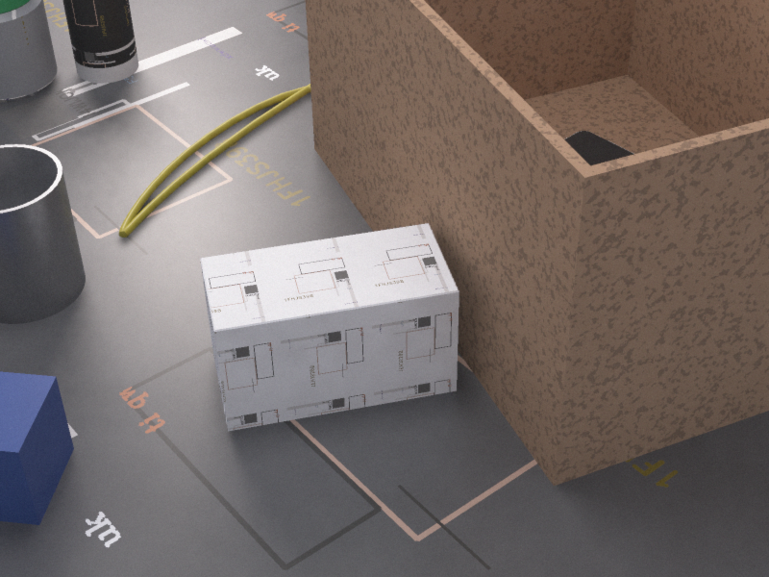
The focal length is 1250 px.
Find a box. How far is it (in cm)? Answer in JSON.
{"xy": [332, 325], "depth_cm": 74.7}
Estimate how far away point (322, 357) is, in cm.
76.1
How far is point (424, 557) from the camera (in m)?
0.704
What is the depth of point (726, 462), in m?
0.755
